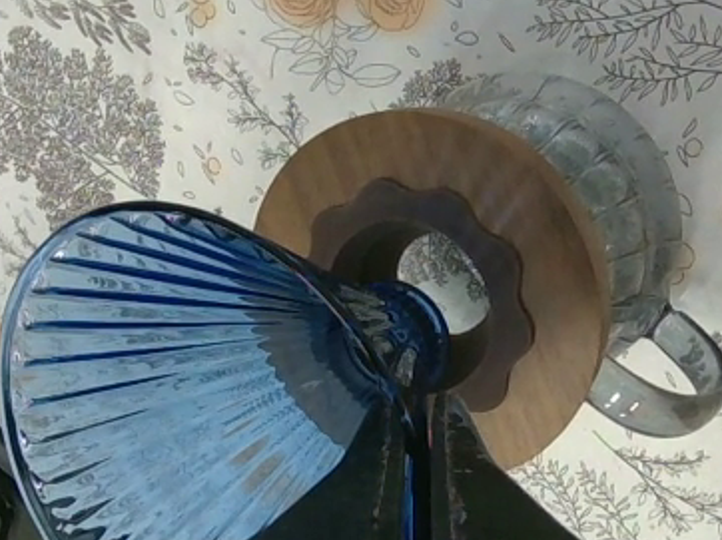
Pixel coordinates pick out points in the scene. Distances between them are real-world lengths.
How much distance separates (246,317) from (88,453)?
0.045m

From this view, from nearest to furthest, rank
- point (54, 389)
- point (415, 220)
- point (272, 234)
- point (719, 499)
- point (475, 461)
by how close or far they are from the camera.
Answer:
point (475, 461), point (54, 389), point (415, 220), point (272, 234), point (719, 499)

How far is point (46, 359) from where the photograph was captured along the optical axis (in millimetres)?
161

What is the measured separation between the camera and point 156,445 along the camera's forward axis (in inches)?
6.98

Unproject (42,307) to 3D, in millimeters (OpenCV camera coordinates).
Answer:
(-61, 7, 154)

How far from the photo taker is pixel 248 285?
0.178 metres

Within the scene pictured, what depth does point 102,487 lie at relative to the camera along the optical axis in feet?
0.559

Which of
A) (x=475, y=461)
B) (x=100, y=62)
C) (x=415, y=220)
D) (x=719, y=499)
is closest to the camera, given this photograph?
(x=475, y=461)

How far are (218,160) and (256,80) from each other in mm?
42

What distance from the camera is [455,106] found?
29.1 cm

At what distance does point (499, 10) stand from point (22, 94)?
0.827 feet

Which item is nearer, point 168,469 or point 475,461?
point 475,461

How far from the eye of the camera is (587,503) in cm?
31.2

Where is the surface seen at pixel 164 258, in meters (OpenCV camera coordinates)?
(-0.038, -0.002, 0.157)

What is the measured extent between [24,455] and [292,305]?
6.6 centimetres

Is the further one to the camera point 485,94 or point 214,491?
point 485,94

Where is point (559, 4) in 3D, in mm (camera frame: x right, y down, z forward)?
(68, -91, 268)

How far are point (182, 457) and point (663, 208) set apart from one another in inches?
7.11

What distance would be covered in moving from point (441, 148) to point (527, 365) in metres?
0.056

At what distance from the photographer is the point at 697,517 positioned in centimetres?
28.9

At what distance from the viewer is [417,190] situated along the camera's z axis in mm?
191

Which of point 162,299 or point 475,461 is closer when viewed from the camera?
point 475,461

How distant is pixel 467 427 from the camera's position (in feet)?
0.390
